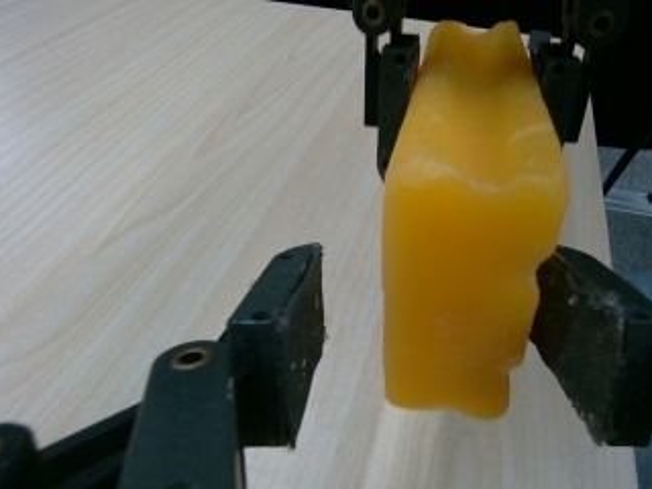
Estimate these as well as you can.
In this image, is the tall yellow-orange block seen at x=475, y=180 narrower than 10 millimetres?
No.
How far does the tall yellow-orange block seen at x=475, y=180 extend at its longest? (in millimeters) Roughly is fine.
86 millimetres.
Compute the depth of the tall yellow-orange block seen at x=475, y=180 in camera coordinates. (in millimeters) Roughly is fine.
72 millimetres.
